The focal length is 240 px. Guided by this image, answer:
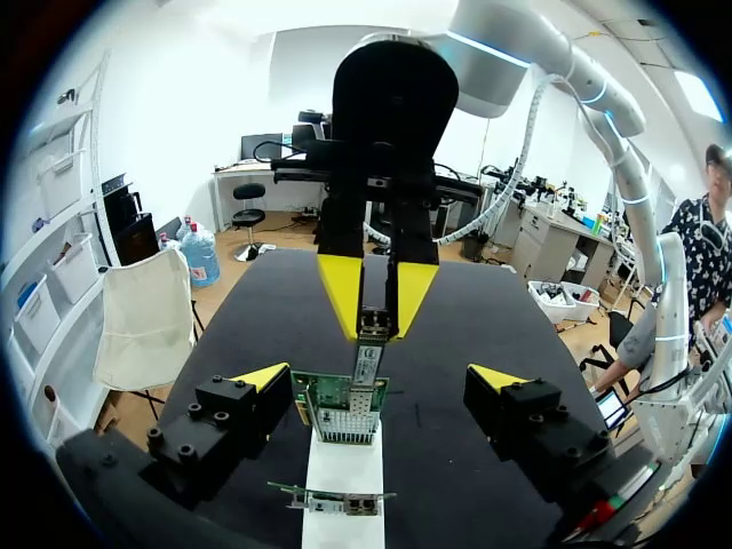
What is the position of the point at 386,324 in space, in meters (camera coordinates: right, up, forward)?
(0.005, -0.023, 0.124)

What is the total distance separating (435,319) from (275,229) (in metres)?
2.585

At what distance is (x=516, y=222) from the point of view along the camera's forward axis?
7.732ft

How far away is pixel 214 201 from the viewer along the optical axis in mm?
2212

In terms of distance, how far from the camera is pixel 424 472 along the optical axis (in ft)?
0.655

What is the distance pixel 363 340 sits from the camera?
0.121 m

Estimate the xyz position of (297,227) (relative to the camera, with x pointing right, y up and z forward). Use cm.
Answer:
(-92.6, 61.7, 266.3)

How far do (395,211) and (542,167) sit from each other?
3309mm

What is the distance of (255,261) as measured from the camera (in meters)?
0.526

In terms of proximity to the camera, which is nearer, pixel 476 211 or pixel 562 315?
pixel 562 315

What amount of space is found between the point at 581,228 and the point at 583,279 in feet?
1.710

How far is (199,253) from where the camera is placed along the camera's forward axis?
1440 millimetres

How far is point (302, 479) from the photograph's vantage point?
18.0 cm

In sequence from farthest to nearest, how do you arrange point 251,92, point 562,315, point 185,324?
point 251,92, point 562,315, point 185,324

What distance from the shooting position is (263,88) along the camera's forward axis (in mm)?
2045

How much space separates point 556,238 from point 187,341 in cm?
238.9

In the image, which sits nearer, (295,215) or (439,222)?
(439,222)

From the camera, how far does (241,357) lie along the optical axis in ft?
0.993

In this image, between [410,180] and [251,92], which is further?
[251,92]

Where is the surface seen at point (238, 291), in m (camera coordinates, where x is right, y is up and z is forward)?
(-0.279, -0.023, 0.427)

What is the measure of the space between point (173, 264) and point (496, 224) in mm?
2690

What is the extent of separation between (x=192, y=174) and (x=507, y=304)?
2.725m

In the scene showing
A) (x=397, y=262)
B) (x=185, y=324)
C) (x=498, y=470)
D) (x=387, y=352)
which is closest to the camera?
(x=397, y=262)
